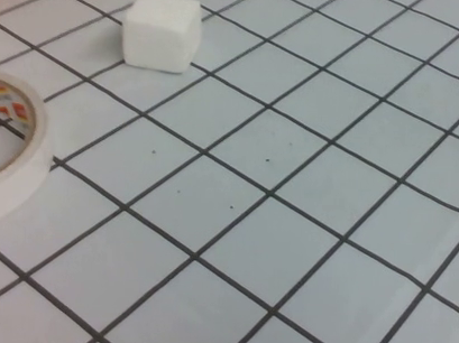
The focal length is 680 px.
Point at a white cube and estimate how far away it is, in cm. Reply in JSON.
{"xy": [163, 21], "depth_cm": 35.8}
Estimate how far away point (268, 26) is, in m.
0.425
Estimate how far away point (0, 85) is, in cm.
32.6
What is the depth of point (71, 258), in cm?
27.0
